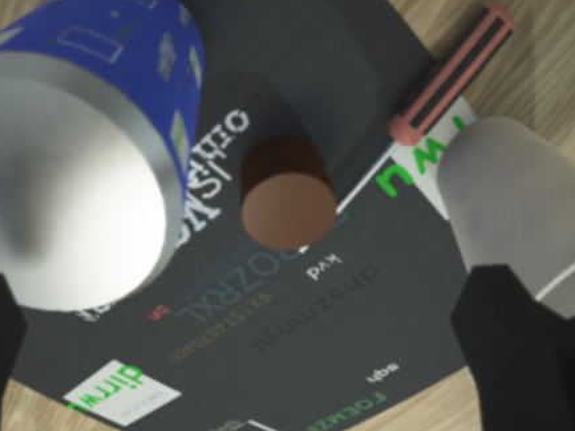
**Question:** Tell me the distance from the viewpoint to the cylinder located at 286,194.
A) 274 millimeters
B) 195 millimeters
**Answer:** B

**Question:** Depth of the spot at pixel 129,356 minus depth of the can located at 63,146?
A) 214 millimeters
B) 114 millimeters
**Answer:** A

**Question:** Less than 630 millimeters between the lens and the spot at pixel 274,398?
A) Yes
B) No
**Answer:** A

